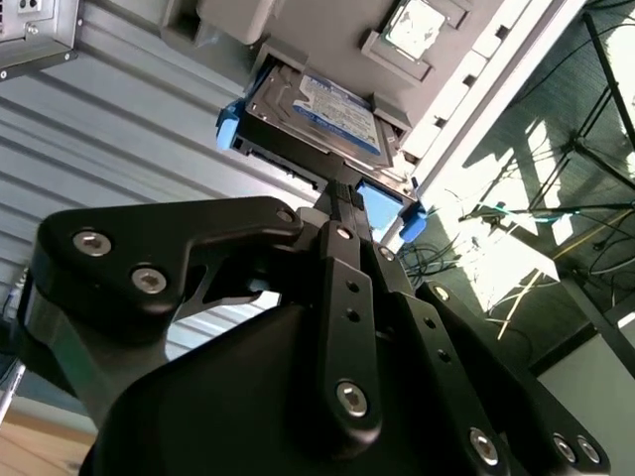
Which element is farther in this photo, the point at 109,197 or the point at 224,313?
the point at 224,313

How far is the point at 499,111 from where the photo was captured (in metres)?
0.334

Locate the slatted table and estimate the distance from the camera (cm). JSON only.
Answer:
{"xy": [129, 129], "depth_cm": 35.8}

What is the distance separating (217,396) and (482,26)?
1.072ft

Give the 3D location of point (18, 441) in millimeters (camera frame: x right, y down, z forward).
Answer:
(-702, 486, 917)

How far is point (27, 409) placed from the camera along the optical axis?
37.07 inches

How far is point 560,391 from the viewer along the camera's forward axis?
63.41 inches

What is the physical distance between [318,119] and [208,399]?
0.623 feet

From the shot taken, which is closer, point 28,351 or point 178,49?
point 28,351

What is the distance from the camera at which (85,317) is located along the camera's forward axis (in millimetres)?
70

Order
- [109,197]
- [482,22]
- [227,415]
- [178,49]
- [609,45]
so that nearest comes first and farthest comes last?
[227,415] → [482,22] → [178,49] → [109,197] → [609,45]

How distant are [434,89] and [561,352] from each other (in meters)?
1.718

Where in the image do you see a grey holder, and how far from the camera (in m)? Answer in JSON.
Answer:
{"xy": [317, 40], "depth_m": 0.303}

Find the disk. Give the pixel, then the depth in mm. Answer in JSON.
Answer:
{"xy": [316, 111], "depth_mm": 234}

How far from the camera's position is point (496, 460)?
0.214ft

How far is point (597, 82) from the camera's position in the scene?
109.7 centimetres

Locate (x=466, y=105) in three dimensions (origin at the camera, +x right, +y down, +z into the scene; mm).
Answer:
(129, -112, 333)

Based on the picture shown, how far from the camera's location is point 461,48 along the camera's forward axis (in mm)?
300

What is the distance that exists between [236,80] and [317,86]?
8.5 centimetres

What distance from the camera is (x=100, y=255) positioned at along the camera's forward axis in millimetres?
72
